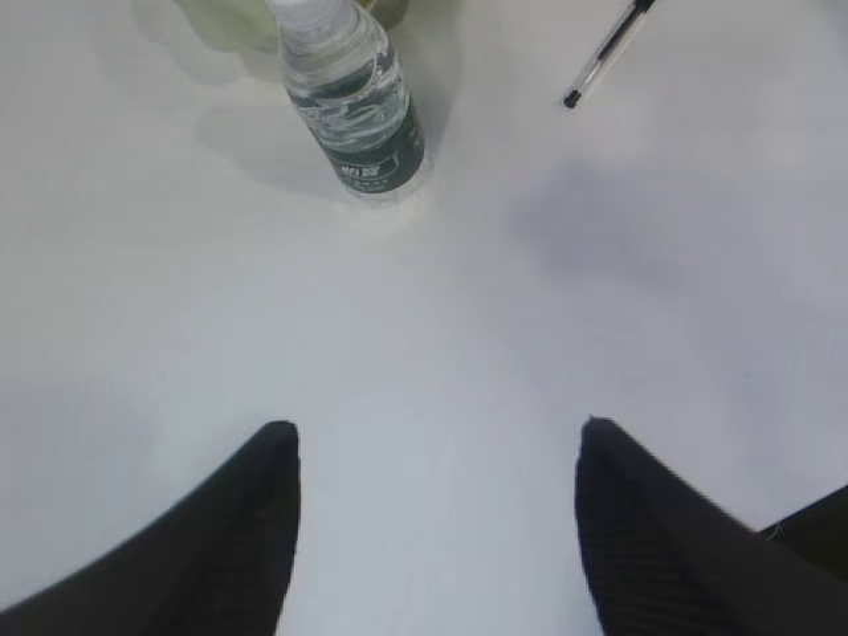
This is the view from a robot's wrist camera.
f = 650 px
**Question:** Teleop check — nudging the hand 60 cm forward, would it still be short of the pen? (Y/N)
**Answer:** N

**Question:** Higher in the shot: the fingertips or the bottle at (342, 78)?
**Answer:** The bottle at (342, 78)

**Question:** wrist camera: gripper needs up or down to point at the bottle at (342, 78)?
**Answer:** Up

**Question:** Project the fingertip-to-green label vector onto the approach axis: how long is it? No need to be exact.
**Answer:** 27 cm

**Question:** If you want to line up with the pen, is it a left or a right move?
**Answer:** Right

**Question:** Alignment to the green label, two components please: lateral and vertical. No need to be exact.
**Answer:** Left 3 cm, then up 1 cm

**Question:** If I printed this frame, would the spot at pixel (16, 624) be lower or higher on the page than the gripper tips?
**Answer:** Lower

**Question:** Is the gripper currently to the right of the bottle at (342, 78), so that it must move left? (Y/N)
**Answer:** Y

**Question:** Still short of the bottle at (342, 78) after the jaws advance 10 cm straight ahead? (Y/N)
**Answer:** Y

